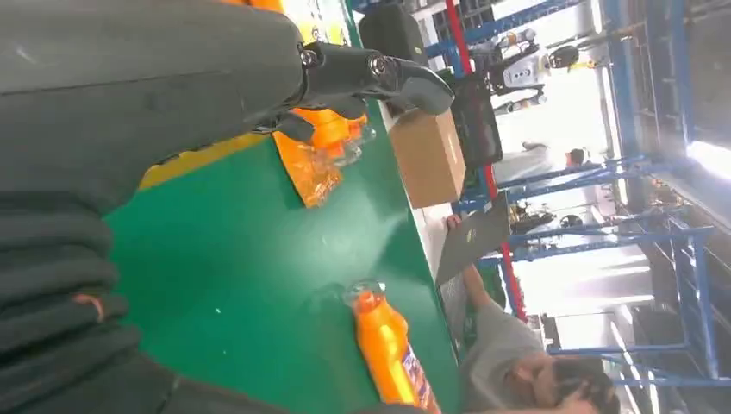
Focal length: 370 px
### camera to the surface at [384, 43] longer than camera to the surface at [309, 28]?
Yes

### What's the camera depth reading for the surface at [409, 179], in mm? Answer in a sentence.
Along the camera's viewing axis, the surface at [409, 179] is 873 mm out.

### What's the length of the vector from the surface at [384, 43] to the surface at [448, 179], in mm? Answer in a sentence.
A string stretched from the surface at [384, 43] to the surface at [448, 179] would measure 339 mm.

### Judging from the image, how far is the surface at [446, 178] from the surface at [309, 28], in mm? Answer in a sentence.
Between the surface at [446, 178] and the surface at [309, 28], the distance is 515 mm.

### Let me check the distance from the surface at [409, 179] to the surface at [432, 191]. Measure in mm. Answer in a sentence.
The surface at [409, 179] and the surface at [432, 191] sit about 62 mm from each other.

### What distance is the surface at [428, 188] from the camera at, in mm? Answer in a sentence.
The surface at [428, 188] sits 869 mm from the camera.

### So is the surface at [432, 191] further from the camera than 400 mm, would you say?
Yes

